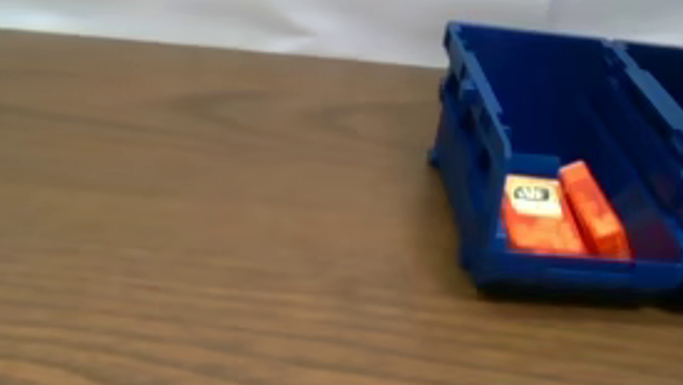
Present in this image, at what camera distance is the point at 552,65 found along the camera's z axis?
0.508 metres

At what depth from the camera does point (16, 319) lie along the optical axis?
1.115 ft

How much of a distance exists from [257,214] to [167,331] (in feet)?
0.338

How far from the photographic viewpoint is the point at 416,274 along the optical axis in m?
0.409

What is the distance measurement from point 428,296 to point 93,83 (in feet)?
0.934

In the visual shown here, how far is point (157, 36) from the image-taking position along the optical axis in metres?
0.615

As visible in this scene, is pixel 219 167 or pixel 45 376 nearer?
pixel 45 376

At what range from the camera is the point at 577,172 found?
1.471 feet

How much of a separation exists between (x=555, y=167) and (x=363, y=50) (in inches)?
7.48

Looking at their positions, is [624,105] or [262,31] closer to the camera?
[624,105]

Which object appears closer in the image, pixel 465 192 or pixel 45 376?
pixel 45 376

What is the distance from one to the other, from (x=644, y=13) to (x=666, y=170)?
268 mm

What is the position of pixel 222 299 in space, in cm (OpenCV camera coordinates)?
(-5.6, 5.0, 37.1)

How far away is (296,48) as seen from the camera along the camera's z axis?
2.063 ft

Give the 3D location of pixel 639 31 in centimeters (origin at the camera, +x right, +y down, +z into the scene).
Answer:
(23.1, -12.5, 64.1)

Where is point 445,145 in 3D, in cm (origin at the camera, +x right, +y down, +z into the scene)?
(6.1, -2.8, 48.2)

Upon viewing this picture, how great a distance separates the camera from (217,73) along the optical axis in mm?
578

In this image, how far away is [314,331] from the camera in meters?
0.362

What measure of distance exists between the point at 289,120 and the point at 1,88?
0.619ft

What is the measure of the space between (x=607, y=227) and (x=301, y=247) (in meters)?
0.156

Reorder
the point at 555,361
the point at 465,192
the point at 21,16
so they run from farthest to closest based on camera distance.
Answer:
the point at 21,16, the point at 465,192, the point at 555,361

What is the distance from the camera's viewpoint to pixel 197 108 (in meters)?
0.529

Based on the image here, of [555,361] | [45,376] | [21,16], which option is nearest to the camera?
[45,376]
